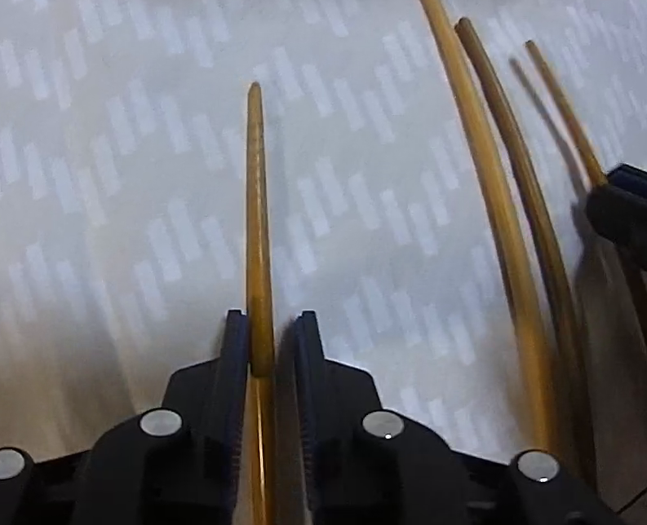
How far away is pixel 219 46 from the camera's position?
0.126 metres

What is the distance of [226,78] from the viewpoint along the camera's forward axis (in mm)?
127

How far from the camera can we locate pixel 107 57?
11.9 centimetres

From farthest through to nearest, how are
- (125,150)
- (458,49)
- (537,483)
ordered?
(458,49), (125,150), (537,483)

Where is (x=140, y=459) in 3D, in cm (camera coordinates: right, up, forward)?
(-2.7, -3.1, 6.9)

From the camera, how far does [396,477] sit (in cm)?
7.2

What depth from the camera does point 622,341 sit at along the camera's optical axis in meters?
0.157

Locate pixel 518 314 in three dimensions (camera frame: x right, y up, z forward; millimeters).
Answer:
(60, -17, 146)

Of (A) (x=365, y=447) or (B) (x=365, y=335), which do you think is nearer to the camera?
(A) (x=365, y=447)

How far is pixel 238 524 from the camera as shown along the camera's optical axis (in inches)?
4.98

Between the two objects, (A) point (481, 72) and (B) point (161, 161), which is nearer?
(B) point (161, 161)

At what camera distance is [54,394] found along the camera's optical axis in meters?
0.116

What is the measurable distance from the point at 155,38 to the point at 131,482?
112mm

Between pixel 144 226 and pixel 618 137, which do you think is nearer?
pixel 144 226

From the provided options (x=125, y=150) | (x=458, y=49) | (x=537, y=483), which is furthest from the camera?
(x=458, y=49)

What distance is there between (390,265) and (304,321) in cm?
3.1

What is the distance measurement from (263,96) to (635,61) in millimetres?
153

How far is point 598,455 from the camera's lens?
15.5 cm

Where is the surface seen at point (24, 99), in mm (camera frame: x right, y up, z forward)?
(-81, 43, 114)

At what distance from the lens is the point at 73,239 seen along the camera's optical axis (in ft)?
0.385

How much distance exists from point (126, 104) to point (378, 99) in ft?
0.231

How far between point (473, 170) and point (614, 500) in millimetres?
143

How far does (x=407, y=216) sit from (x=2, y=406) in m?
0.124
